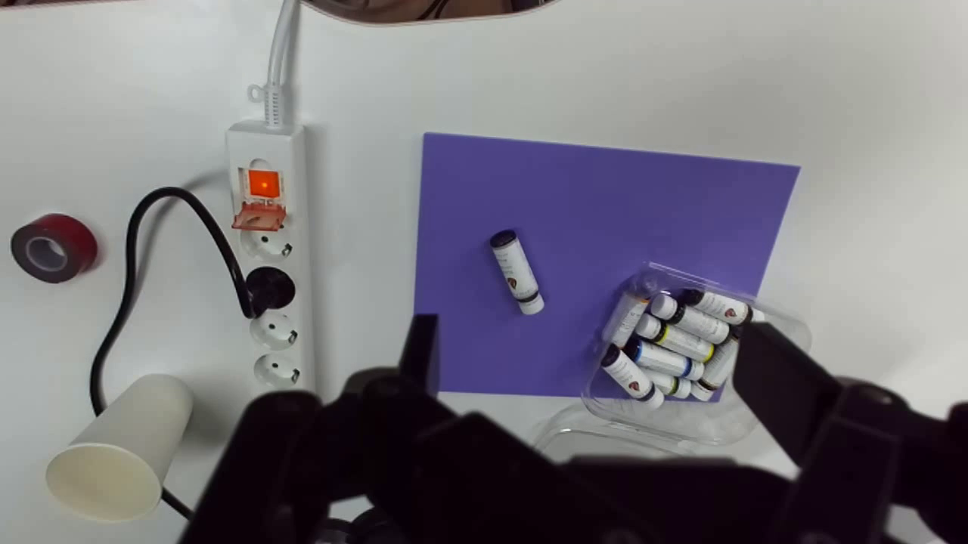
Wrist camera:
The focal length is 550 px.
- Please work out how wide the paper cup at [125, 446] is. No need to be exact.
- It measures about 3 in.
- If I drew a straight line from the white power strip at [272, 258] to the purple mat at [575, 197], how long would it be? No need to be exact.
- My estimate is 10 in.
